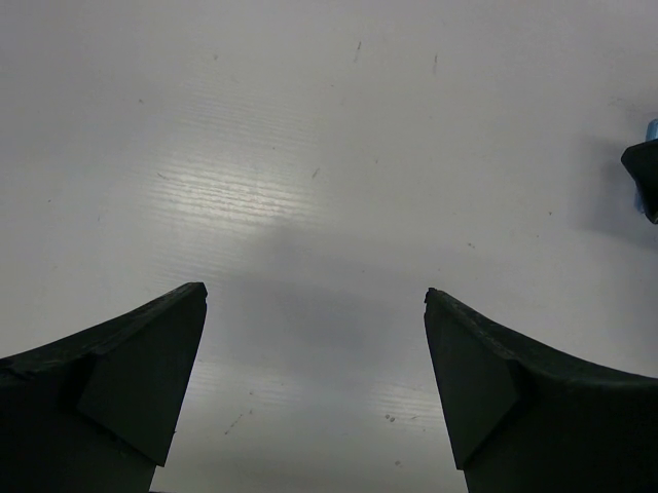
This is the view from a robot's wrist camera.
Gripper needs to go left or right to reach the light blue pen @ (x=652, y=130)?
right
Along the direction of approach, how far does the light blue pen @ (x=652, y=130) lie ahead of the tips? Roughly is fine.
22 centimeters
